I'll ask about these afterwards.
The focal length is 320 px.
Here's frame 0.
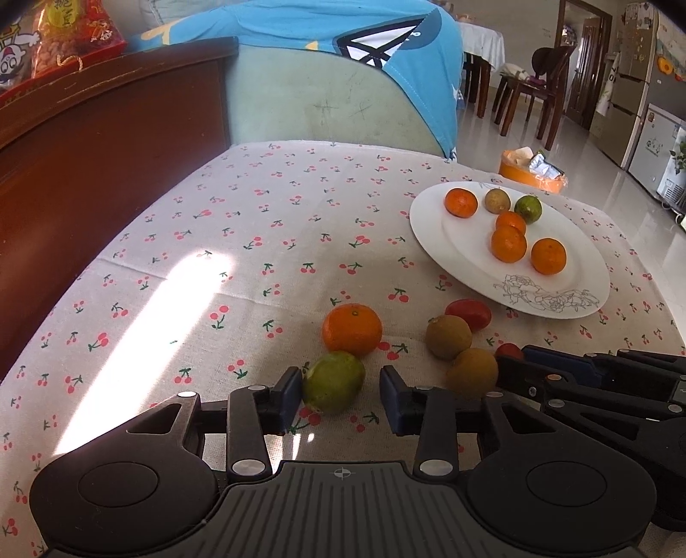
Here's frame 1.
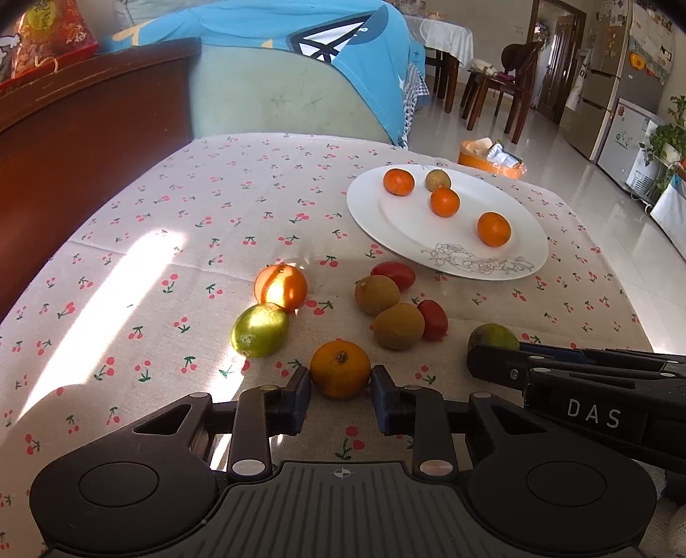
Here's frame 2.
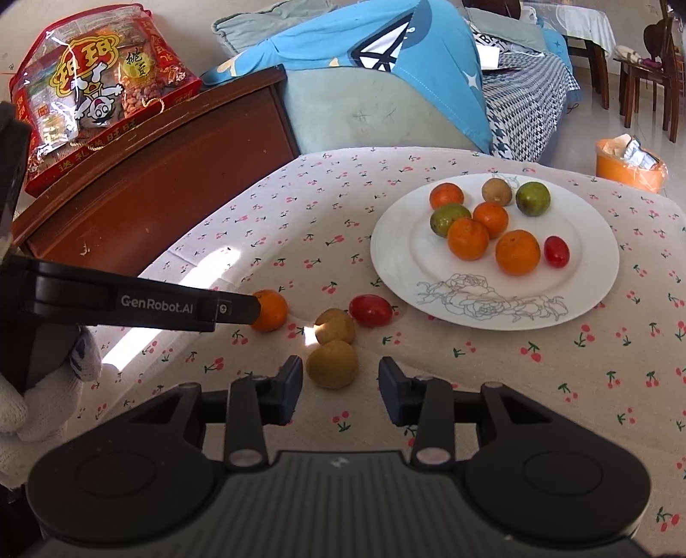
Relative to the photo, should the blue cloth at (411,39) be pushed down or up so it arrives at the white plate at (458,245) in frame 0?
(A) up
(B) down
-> B
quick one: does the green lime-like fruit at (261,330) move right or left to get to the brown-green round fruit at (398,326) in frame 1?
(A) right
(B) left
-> A
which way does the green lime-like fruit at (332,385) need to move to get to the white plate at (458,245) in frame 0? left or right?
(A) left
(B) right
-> B
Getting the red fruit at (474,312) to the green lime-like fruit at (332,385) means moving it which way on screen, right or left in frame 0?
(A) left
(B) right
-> A
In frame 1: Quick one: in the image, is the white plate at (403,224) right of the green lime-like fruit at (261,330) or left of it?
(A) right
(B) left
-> A
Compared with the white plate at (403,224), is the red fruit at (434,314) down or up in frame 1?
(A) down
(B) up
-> A
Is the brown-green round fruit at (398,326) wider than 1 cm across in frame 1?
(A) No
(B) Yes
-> B
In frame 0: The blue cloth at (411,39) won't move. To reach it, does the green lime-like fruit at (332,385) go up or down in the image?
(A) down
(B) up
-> B
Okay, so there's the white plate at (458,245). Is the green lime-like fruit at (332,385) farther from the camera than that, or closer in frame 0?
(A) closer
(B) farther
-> A
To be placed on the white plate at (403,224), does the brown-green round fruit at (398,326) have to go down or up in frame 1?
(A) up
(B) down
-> A
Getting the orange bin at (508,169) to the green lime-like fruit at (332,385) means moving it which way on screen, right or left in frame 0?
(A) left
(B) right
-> A
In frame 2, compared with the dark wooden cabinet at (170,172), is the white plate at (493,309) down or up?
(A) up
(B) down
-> B
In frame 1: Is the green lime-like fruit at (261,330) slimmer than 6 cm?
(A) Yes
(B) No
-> A
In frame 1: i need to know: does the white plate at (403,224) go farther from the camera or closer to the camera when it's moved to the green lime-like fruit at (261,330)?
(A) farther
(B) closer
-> B
